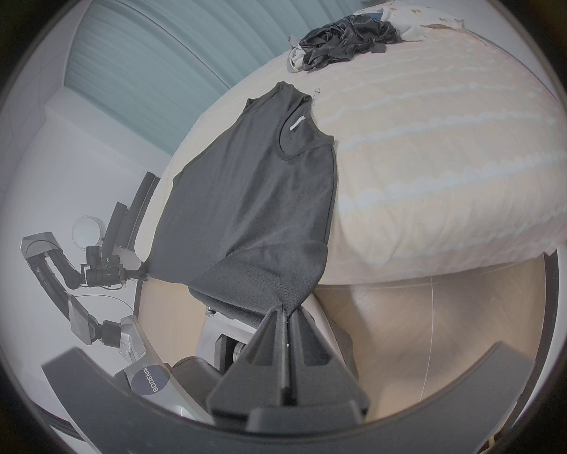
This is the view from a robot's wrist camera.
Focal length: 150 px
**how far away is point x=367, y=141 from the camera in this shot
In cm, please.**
around 15.2 cm

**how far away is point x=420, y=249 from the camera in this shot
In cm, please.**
around 12.5 cm

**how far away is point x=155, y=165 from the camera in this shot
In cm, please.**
around 189.5 cm

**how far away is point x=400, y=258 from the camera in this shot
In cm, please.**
around 14.3 cm

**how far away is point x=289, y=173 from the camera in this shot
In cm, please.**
around 19.0 cm

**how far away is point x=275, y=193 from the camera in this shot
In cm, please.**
around 19.0 cm

